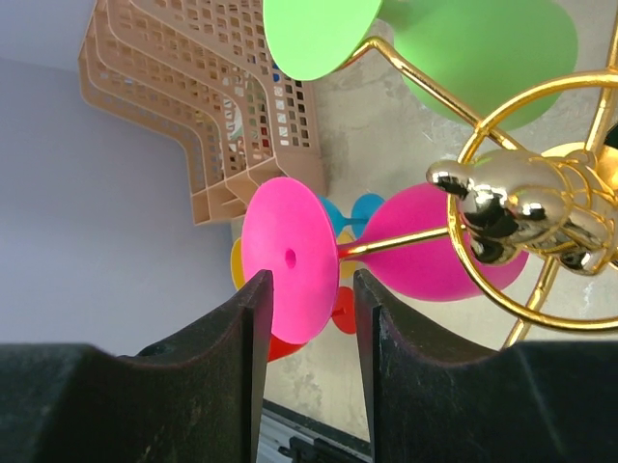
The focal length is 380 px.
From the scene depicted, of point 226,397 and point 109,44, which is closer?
point 226,397

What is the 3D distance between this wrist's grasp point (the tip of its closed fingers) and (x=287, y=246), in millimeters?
25

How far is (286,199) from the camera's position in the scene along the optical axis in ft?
0.548

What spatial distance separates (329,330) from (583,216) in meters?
0.570

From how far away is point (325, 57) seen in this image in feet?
0.466

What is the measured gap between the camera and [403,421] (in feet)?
0.221

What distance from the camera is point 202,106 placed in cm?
66.3

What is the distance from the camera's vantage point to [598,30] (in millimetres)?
321

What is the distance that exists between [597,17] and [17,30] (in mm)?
781

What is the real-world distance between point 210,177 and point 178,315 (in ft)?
1.005

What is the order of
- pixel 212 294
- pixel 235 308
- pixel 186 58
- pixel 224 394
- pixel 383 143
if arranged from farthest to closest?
1. pixel 212 294
2. pixel 186 58
3. pixel 383 143
4. pixel 235 308
5. pixel 224 394

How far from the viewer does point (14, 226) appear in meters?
0.648

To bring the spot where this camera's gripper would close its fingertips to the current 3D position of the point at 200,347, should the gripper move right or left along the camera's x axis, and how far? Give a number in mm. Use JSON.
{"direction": "left", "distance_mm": 22}

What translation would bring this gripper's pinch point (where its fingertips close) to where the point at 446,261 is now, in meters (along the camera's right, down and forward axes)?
(0.073, -0.002, 0.058)

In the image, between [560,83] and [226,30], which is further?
[226,30]

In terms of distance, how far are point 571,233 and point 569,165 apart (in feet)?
0.053

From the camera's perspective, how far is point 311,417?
686mm

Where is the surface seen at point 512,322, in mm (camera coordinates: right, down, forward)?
(208, 91, 397)

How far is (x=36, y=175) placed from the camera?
26.55 inches

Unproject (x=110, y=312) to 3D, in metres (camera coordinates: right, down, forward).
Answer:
(-0.397, 0.146, 0.727)

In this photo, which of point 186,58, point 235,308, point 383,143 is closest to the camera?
point 235,308

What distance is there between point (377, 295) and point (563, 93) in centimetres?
34.5

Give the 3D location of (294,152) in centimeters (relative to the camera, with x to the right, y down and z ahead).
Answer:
(-3.2, -12.6, 57.0)

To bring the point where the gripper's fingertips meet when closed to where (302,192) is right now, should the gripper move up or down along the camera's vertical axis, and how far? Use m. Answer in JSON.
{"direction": "up", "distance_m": 0.034}

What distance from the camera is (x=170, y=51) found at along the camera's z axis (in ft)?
1.803

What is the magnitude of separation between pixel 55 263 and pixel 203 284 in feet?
0.930

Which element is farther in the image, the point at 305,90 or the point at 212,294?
the point at 212,294
